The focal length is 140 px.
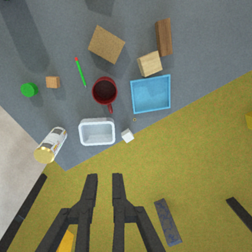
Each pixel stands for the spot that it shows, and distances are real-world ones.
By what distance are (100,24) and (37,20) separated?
0.528 feet

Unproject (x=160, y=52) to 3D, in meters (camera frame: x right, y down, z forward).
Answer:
(0.091, -0.197, 0.390)

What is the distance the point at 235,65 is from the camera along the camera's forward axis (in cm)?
45.1

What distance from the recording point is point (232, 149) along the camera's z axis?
1.78 m

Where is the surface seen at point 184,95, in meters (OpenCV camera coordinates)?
(0.184, -0.096, 0.470)

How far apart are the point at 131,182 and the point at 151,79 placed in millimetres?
1645

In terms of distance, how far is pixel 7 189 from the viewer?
501 mm

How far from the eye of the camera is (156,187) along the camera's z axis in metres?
1.91

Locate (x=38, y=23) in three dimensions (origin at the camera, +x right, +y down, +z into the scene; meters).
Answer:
(-0.225, -0.261, 0.346)

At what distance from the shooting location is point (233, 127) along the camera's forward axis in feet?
5.43

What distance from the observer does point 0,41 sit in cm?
34.9

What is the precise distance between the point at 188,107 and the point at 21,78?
1.45 m

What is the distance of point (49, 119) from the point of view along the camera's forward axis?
45.0 centimetres

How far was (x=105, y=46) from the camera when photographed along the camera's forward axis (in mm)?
358

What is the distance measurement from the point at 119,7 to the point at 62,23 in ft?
0.49

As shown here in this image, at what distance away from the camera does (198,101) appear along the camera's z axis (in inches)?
58.32
